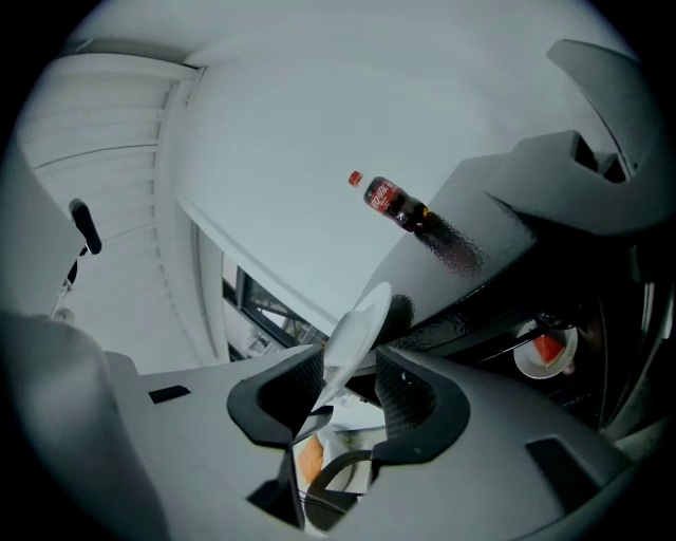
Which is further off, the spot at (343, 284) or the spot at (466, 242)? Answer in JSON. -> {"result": "spot at (343, 284)"}
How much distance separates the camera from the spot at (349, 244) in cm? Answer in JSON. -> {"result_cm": 53.7}
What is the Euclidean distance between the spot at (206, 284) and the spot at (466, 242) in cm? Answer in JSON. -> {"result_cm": 219.1}
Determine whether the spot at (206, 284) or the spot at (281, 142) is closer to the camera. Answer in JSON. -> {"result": "spot at (281, 142)"}
